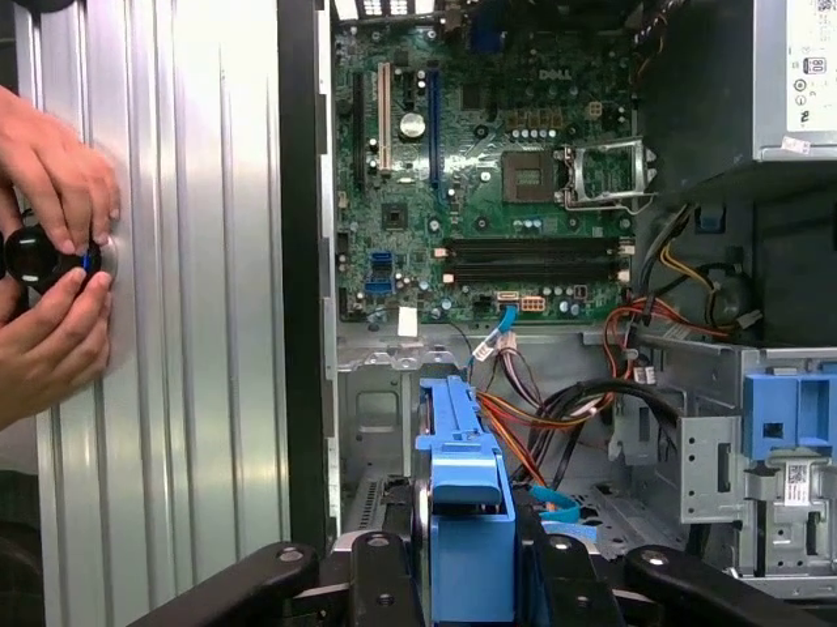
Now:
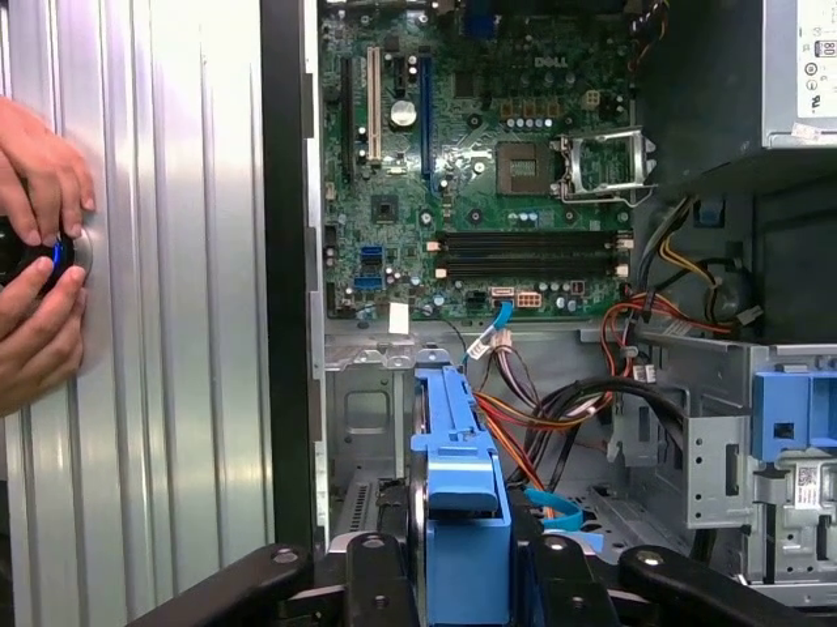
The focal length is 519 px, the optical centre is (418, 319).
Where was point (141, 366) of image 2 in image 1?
[163, 366]
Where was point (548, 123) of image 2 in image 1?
[552, 133]
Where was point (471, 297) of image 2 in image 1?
[477, 301]
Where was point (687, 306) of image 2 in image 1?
[687, 310]
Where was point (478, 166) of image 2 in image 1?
[484, 175]
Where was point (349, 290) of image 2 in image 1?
[361, 295]
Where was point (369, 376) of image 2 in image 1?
[379, 377]
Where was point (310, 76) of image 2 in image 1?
[324, 96]
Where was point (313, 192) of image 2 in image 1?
[326, 203]
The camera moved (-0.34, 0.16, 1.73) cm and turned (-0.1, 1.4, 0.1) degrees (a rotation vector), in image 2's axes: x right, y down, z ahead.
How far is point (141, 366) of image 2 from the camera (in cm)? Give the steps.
Same point in image 1: (163, 366)
Lens distortion: small
With the camera's turn undone = (163, 366) rotated by (0.1, -1.4, -0.1) degrees = (147, 366)
Disparity in x = 147 - 141 = 6 px, too small to triangulate
Depth by eye ≈ 42.4 cm
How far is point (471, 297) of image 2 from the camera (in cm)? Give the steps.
Same point in image 1: (477, 301)
Lens distortion: small
With the camera's turn undone = (477, 301) rotated by (0.1, -1.4, -0.1) degrees = (464, 300)
Disparity in x = 464 - 471 = -7 px, too small to triangulate
Depth by eye ≈ 40.1 cm
